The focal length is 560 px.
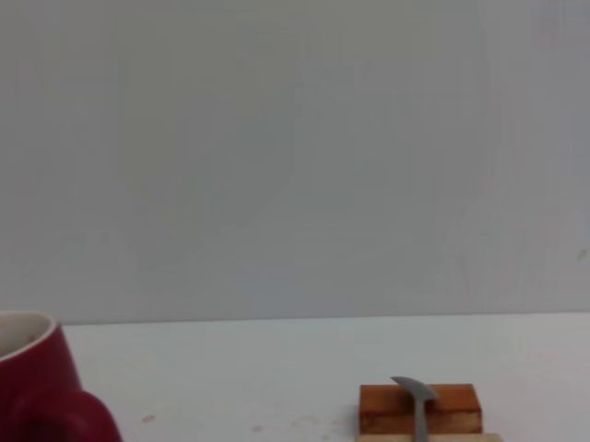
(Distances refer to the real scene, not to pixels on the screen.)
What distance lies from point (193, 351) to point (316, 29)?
0.254 m

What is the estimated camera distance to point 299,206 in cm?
44.5

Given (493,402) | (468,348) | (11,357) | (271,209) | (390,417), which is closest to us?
(11,357)

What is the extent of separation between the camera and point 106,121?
17.46 inches

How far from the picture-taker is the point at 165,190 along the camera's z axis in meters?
0.454

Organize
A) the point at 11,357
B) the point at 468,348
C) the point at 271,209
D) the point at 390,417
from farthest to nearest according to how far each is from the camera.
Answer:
the point at 271,209 → the point at 468,348 → the point at 390,417 → the point at 11,357

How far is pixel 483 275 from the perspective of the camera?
44.3 centimetres

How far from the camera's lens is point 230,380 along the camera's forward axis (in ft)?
1.201

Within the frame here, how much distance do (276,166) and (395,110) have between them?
0.101 m

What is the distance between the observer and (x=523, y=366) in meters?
0.356

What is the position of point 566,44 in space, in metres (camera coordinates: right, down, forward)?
(0.185, -0.124, 0.392)

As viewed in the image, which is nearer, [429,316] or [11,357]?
[11,357]

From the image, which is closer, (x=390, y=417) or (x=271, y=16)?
(x=390, y=417)

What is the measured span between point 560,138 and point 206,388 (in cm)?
30.5

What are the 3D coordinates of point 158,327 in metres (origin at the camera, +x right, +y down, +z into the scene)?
(-0.122, 0.090, 0.480)

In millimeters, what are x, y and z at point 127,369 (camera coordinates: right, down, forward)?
(-123, 104, 397)

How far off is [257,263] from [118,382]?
0.465ft

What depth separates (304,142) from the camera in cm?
43.0

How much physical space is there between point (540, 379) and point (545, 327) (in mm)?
90

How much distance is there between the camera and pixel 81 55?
0.432 metres

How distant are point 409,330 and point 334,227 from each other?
0.323ft

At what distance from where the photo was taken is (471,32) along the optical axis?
1.302 ft

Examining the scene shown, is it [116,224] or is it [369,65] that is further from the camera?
[116,224]
